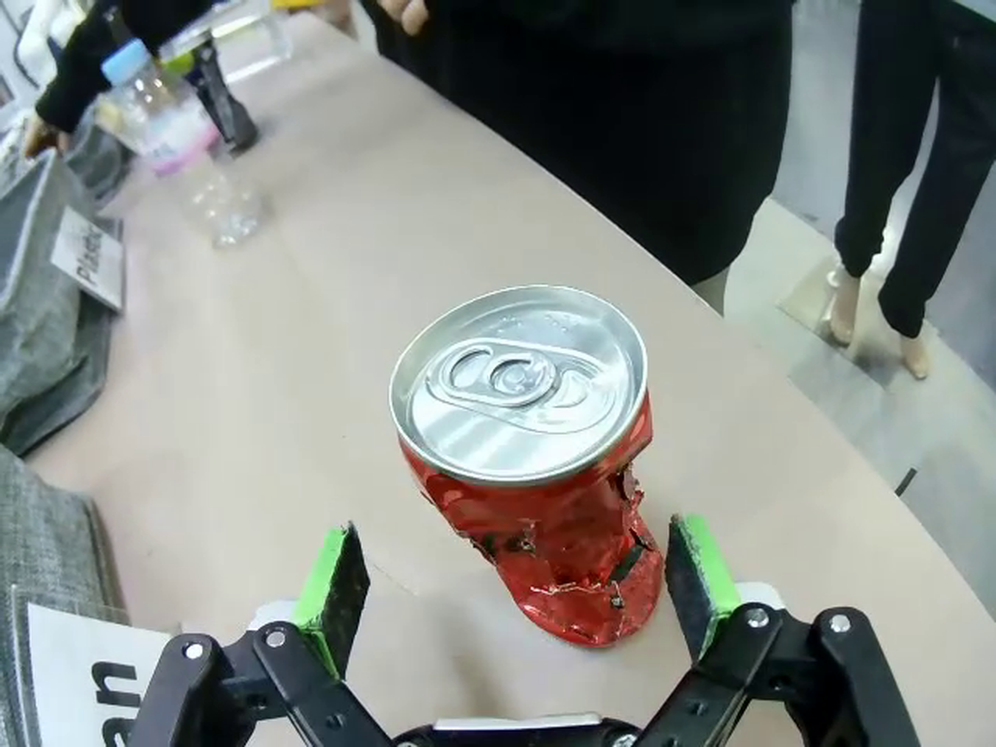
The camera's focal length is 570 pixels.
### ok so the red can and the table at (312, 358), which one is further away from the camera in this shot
The table

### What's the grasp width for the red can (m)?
0.043 m

